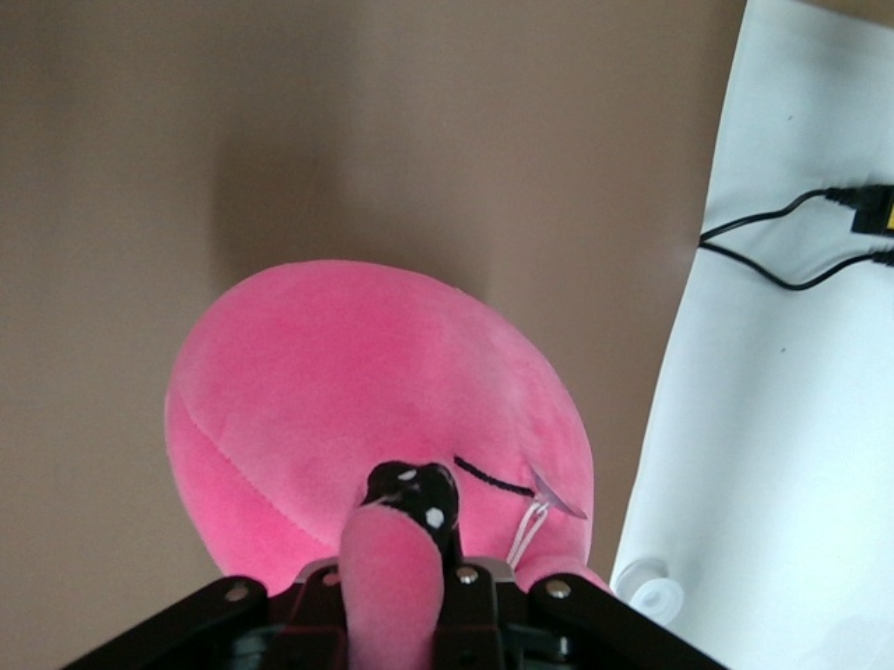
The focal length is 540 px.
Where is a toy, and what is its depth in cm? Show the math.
Pixel: (327, 370)
Edge pixels: (200, 533), (555, 375)
Span in the image = √((555 − 200)² + (533 − 375)²) = 389 px
Physical span ≈ 12.4 cm
Distance from the camera = focal length × physical span ÷ span in the image = 540 × 12.4 ÷ 389 = 17.2 cm
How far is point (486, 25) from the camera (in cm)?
37.6
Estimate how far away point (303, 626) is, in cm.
9.6
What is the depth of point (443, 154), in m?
0.388
